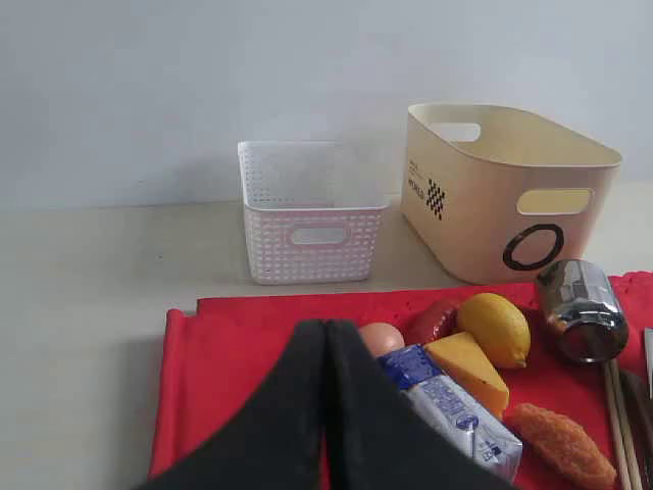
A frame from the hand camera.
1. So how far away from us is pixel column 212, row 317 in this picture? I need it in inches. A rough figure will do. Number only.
17
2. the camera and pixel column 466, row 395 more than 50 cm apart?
No
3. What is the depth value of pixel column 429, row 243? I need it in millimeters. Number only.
599
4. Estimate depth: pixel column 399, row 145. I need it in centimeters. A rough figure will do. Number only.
73
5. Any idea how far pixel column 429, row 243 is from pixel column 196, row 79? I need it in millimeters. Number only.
342
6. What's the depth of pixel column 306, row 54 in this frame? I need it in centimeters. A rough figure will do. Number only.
63
